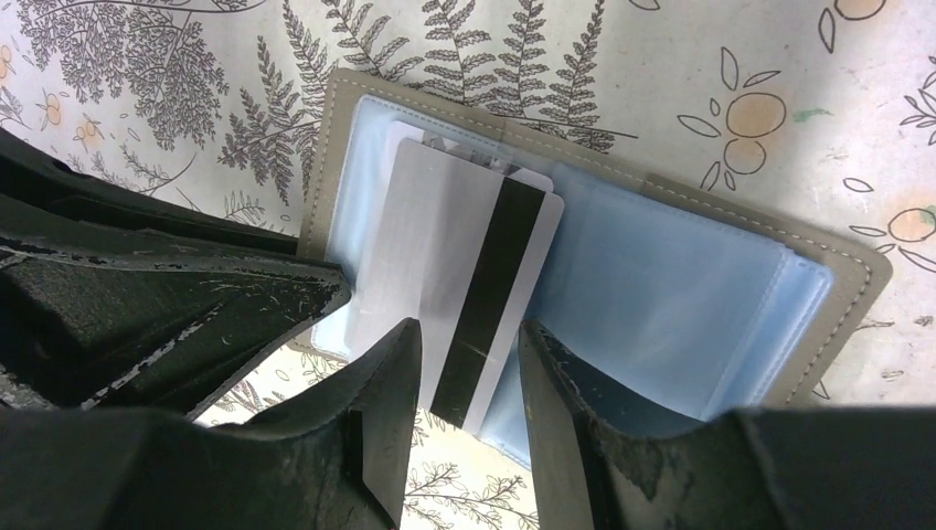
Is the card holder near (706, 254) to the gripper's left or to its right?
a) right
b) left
a

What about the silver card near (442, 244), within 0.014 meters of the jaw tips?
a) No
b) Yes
a

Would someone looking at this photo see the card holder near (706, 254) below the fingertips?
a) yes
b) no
b

